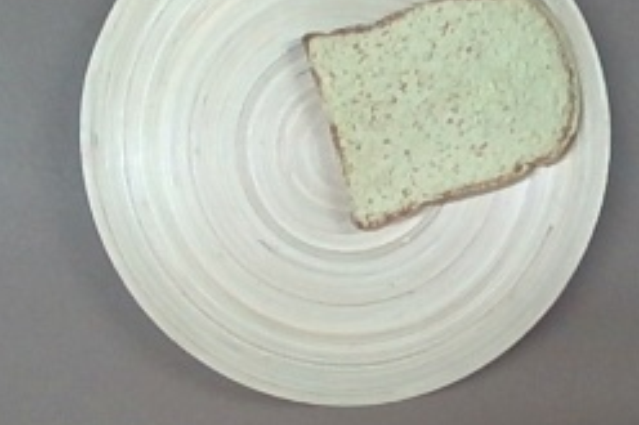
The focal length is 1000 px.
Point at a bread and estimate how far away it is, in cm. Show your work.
Pixel: (449, 96)
Edge pixels: (334, 133), (574, 61)
Size in the image = √((574 - 334)² + (133 - 61)²) = 251 px
True size ≈ 14.1 cm
Depth = focal length × true size / size in the image = 1000 × 14.1 / 251 = 56.2 cm
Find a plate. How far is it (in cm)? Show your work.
Pixel: (215, 186)
Edge pixels: (107, 18), (581, 256)
Size in the image = √((581 - 107)² + (256 - 18)²) = 530 px
True size ≈ 30.3 cm
Depth = focal length × true size / size in the image = 1000 × 30.3 / 530 = 57.2 cm
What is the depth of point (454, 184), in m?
0.579
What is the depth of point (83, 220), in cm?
61.2
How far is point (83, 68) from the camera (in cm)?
60.0
